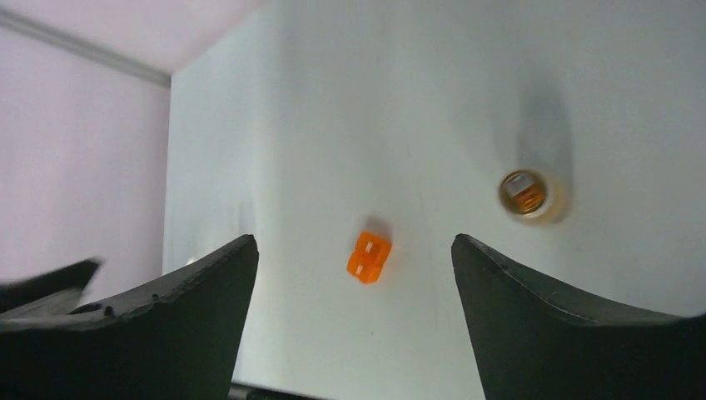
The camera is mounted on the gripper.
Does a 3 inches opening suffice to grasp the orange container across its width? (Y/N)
Y
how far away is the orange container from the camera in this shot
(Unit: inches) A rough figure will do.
18
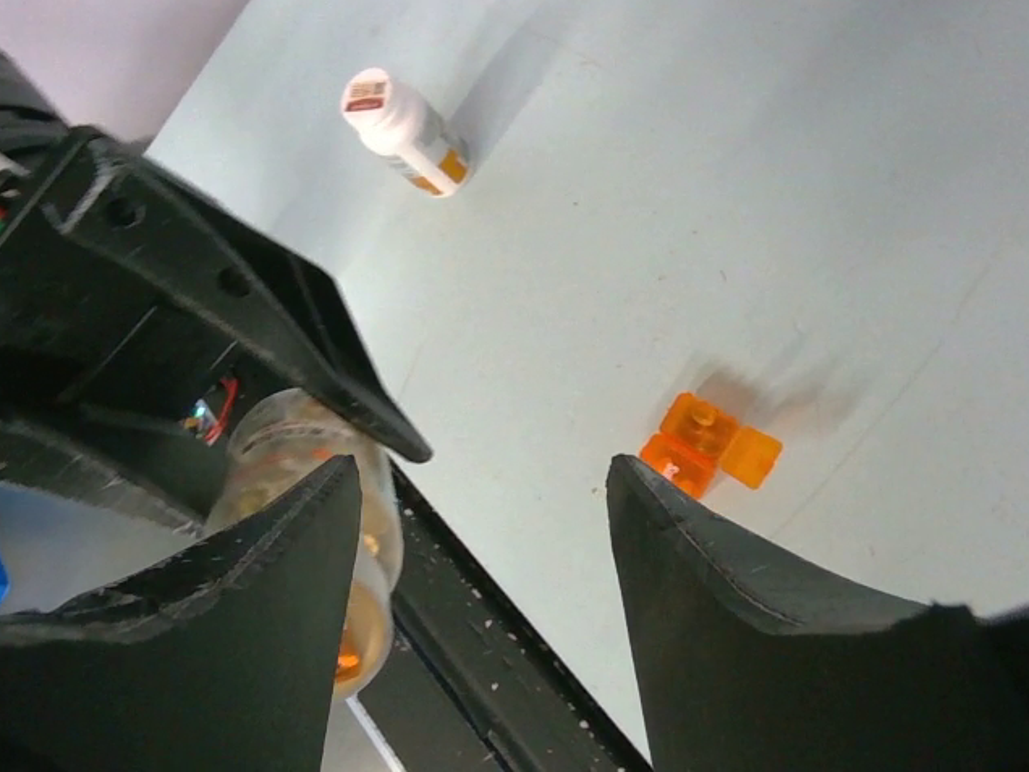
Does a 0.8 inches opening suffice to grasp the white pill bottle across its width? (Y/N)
N
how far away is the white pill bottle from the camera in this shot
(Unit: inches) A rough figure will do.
18
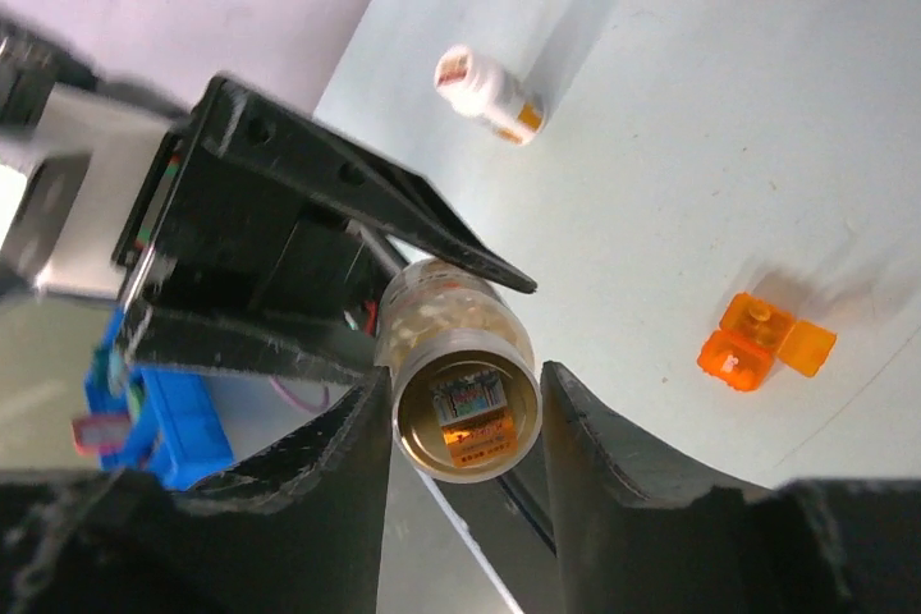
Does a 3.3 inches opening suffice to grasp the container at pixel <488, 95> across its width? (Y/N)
Y
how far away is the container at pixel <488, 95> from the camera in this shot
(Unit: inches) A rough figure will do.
17
